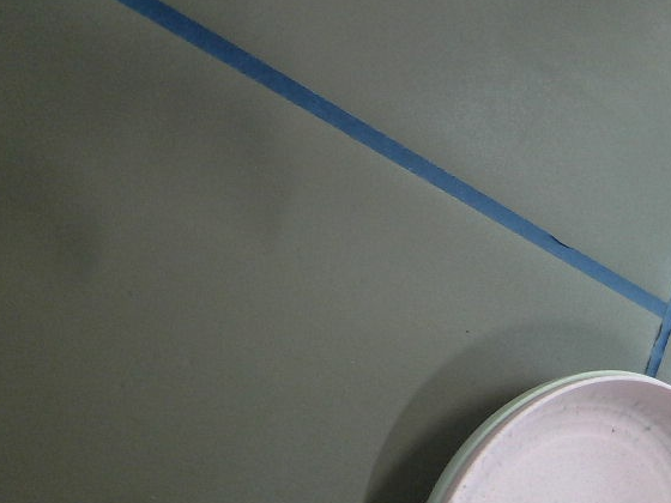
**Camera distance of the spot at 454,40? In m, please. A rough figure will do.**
The depth is 0.30 m.

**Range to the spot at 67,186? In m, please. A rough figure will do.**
I'd estimate 0.24 m.

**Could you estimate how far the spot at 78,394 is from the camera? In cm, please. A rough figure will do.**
Around 24 cm.

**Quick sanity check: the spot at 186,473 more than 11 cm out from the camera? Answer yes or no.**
Yes

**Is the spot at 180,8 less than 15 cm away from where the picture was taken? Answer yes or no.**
No

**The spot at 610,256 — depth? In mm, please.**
It's 333 mm away.

